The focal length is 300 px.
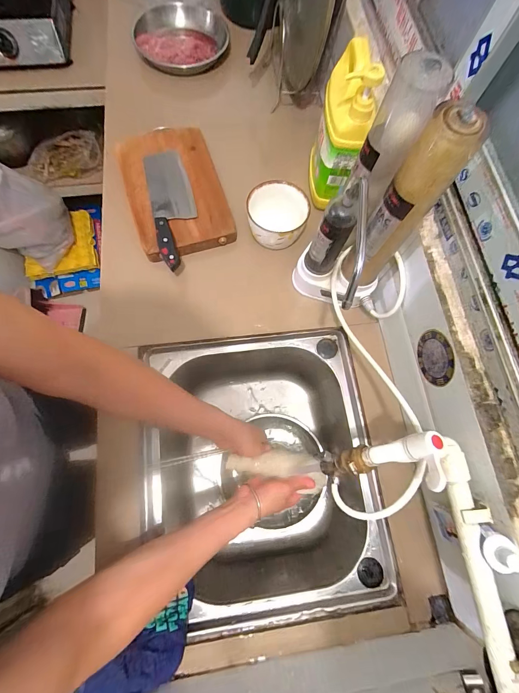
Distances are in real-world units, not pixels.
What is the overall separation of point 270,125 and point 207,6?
1.074ft

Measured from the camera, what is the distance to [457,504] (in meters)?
0.350

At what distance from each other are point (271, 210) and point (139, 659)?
69.5cm

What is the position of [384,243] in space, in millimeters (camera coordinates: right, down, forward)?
(170, -140, 414)

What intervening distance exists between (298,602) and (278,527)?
154mm

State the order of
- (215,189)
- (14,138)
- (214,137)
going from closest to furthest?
(215,189)
(214,137)
(14,138)

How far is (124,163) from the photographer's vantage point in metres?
0.606

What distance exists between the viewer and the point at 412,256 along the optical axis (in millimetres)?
442

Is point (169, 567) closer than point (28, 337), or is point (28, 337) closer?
point (28, 337)

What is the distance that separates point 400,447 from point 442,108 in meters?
0.338

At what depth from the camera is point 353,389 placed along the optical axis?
551 millimetres

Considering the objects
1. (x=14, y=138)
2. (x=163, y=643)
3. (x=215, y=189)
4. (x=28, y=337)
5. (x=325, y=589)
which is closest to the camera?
(x=28, y=337)

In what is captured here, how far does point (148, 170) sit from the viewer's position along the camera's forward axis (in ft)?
1.994

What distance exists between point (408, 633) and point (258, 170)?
1.017 metres

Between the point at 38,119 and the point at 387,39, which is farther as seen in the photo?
the point at 38,119

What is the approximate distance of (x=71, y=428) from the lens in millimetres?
539

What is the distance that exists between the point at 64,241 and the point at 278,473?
1377mm

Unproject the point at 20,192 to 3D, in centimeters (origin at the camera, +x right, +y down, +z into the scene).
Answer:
(-87.2, -56.2, 110.9)

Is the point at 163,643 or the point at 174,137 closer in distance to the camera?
the point at 163,643

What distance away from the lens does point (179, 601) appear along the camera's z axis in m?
0.432

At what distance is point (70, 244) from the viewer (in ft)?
4.420

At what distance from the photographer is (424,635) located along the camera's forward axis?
16.36 inches

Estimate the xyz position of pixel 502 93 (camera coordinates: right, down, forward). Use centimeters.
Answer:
(27.7, -28.9, 34.7)
